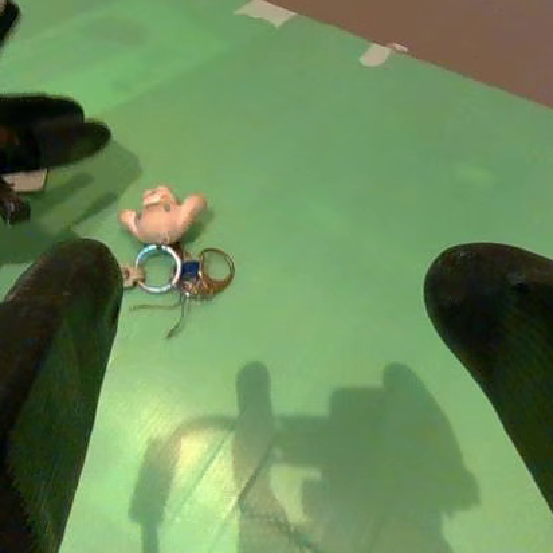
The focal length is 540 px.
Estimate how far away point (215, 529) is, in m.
0.241
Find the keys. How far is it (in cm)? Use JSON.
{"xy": [176, 269], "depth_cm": 31.3}
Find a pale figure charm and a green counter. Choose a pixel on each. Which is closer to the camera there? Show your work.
Pale figure charm: pixel (160, 214), depth ≈ 31.3 cm
Green counter: pixel (380, 216), depth ≈ 35.6 cm
Compare the depths: 31.3 < 35.6
Closer to the camera: pale figure charm
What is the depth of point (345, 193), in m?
0.366
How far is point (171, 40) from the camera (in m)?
0.471
